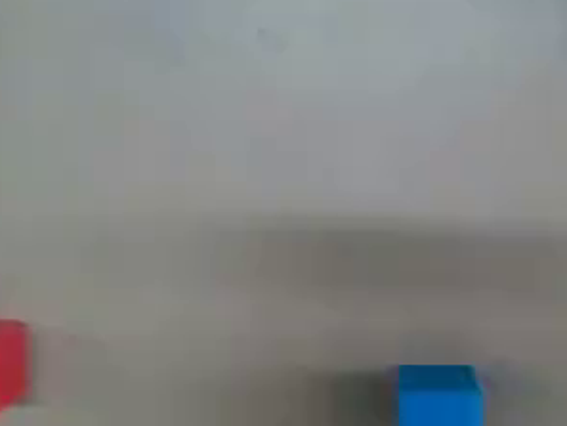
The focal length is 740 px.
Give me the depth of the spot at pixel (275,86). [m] 0.328 m
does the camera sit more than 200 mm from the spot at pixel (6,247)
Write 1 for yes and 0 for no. 1
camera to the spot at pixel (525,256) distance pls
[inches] 12.7 in
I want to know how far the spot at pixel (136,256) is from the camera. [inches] 13.6 in
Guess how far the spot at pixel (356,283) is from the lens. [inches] 13.2 in
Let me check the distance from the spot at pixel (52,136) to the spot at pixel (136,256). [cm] 6.4 cm
